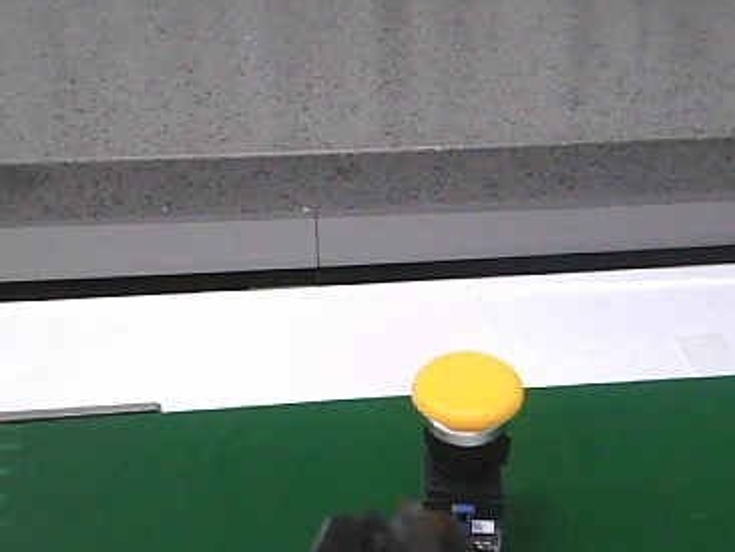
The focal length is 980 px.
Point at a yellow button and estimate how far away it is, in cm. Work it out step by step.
Position in the image: (468, 388)
Endpoints: (412, 391), (523, 391)
Span in pixels = 523 - 412 = 111 px
Physical span ~ 3.8 cm
Distance = focal length * physical span / span in pixels = 980 * 3.8 / 111 = 33.5 cm
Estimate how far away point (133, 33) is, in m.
0.729
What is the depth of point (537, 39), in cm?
72.2
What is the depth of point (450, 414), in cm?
33.4
